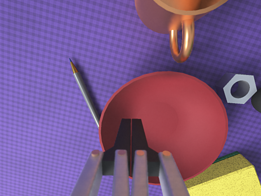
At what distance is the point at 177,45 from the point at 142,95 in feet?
0.26

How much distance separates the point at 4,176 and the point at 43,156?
0.329 ft

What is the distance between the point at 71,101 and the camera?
0.696ft

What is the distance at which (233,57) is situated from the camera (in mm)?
185

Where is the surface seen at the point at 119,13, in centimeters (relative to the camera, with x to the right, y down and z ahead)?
(-1.4, -11.0, 17.5)

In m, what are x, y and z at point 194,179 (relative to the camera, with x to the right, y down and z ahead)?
(0.105, 0.132, 0.219)

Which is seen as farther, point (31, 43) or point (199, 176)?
point (199, 176)

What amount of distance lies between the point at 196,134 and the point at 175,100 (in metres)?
0.06

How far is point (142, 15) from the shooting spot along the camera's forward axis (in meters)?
0.16

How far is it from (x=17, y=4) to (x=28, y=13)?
1.7 cm

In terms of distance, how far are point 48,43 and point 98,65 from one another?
75 mm

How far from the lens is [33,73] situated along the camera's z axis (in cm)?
20.2

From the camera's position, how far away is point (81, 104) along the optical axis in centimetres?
21.3

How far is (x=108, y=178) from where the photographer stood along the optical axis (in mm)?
254

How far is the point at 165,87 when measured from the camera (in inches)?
7.35

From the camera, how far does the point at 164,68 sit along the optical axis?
192mm

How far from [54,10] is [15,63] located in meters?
0.10

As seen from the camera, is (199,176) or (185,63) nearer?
(185,63)

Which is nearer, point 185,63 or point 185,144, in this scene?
point 185,63

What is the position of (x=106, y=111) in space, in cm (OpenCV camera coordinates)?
(-3.0, 1.8, 17.4)

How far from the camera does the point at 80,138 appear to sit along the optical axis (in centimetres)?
23.1
